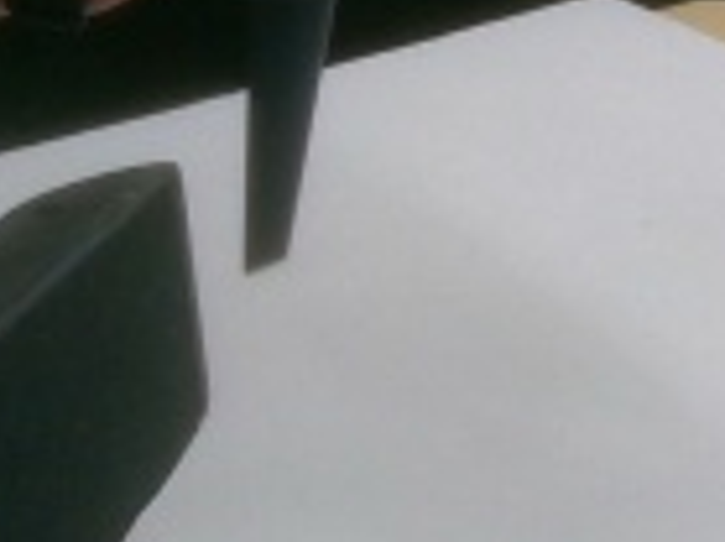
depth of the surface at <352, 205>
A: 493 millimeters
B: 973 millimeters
A
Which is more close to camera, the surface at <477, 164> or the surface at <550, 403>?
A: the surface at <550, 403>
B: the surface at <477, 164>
A
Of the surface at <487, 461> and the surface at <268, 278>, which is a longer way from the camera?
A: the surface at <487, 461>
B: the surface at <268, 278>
B
